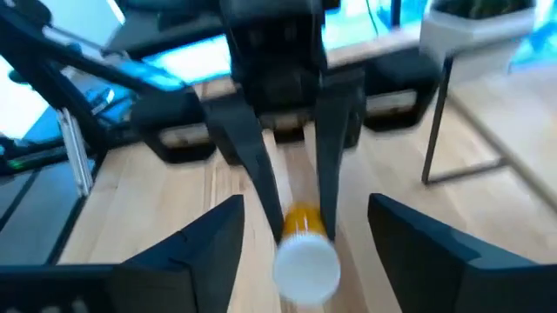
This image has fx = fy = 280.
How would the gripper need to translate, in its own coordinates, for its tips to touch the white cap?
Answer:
0.2 cm left / 2.1 cm down / 1.2 cm back.
